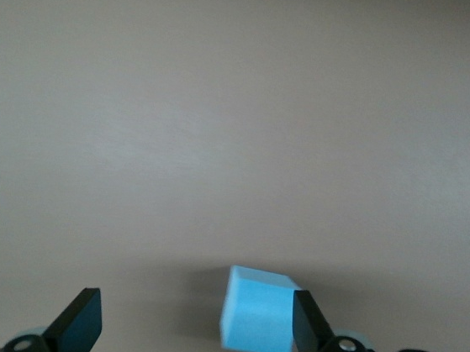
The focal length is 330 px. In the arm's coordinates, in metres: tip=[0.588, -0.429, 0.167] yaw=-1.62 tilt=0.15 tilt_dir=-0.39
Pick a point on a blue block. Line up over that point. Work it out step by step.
Blue block: at (256, 322)
Spot straight below the gripper: (201, 240)
Gap right in the picture ≈ 0.048 m
Gap up in the picture ≈ -0.068 m
Picture right, in the arm's axes = (cos(yaw), sin(yaw)) = (cos(-1.62), sin(-1.62)) = (-0.049, -0.999)
Picture up, in the arm's axes = (-sin(yaw), cos(yaw)) = (0.999, -0.049)
Move = gap right × picture right + gap up × picture up = 0.048 × (-0.049, -0.999) + (-0.068) × (0.999, -0.049) = (-0.070, -0.045) m
Goal = tip + move = (0.588, -0.429) + (-0.070, -0.045) = (0.518, -0.474) m
Length of the move = √((-0.070)² + (-0.045)²) = 0.083 m
Lined up before moving (within 0.02 m)? 0.083 ≥ 0.02, so no
